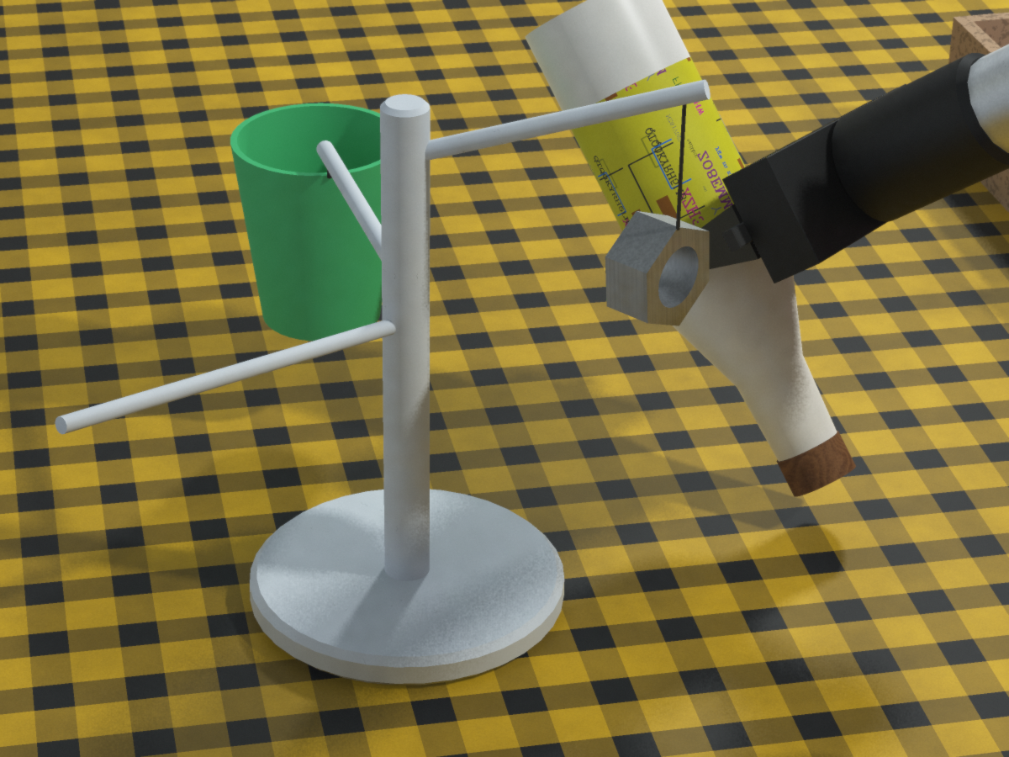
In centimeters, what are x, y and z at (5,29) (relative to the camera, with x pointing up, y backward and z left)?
(21.7, -163.1, 31.0)

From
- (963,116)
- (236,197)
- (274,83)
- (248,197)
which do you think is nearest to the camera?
(963,116)

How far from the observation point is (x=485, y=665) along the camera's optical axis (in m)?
1.05

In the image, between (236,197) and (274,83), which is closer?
(236,197)

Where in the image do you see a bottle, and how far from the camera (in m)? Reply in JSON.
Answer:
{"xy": [647, 180], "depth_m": 1.112}

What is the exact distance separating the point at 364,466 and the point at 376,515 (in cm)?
6.4

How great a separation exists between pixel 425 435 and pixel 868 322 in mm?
341

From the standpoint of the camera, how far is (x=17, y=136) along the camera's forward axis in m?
1.49

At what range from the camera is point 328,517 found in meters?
1.13

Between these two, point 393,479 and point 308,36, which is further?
point 308,36

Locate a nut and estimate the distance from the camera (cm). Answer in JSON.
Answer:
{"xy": [657, 268], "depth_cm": 98.9}

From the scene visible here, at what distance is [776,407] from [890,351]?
0.18m

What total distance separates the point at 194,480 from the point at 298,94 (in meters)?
0.43

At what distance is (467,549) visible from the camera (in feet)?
3.63

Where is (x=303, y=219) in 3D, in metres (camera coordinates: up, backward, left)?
(0.069, -1.143, 0.087)

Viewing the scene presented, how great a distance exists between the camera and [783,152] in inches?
41.12

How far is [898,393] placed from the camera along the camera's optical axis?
125.4 centimetres

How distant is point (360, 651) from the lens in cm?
104.2

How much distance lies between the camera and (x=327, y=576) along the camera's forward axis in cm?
108.7
